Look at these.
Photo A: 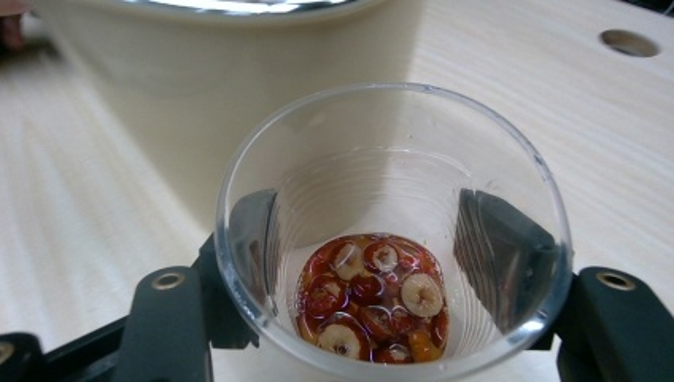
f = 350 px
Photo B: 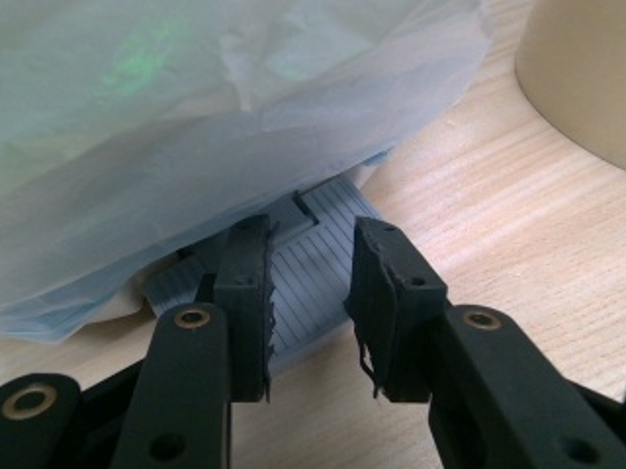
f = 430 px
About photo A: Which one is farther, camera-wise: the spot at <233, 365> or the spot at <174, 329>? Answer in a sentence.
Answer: The farther one is the spot at <233, 365>.
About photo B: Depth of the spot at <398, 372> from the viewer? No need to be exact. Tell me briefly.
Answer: Maybe 0.08 m.
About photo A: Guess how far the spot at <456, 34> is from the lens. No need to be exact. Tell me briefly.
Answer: About 0.32 m from the camera.
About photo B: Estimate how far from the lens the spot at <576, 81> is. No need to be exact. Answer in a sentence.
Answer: The camera is 0.16 m from the spot at <576, 81>.
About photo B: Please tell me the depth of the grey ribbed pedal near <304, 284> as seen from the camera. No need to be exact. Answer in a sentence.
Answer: Its depth is about 0.10 m.
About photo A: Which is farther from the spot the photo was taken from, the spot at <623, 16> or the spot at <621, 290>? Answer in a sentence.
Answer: The spot at <623, 16> lies farther out.
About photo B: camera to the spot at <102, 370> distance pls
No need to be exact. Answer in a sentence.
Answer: It's roughly 0.10 m from the lens.
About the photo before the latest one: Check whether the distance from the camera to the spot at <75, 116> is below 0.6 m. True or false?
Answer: true
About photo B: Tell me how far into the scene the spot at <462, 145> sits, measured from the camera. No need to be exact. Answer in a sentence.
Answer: The spot at <462, 145> sits about 0.17 m away.
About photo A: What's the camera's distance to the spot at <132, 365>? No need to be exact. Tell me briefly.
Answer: Depth: 0.05 m.
